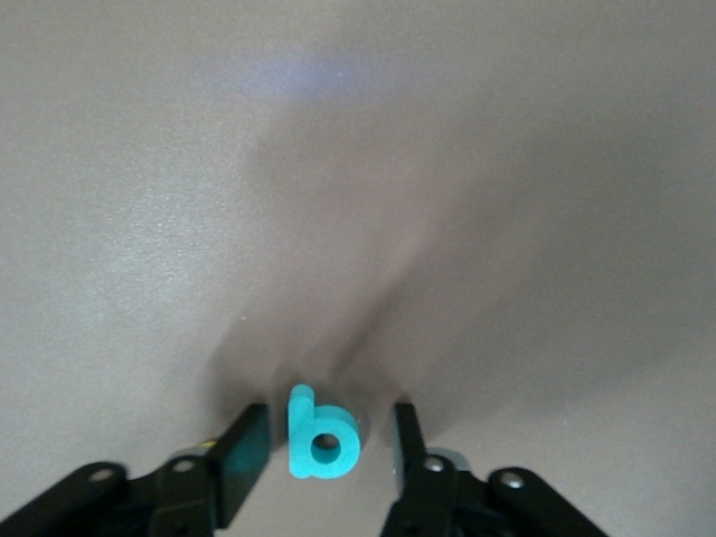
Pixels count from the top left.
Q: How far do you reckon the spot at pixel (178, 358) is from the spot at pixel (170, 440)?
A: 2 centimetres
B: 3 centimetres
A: B
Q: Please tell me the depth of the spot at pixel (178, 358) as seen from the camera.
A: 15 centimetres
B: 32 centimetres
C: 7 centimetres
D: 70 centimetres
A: A
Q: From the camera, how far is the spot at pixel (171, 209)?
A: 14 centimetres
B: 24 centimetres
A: A
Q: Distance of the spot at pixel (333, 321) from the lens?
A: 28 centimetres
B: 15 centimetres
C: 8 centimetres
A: B
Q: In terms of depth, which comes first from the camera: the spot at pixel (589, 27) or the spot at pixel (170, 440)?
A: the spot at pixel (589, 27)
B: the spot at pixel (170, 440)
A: A
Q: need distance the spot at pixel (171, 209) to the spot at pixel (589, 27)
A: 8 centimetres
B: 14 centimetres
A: B
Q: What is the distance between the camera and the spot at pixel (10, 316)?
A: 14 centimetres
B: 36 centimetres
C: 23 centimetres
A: A
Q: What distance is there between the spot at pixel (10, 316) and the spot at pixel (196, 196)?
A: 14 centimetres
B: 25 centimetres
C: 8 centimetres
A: C
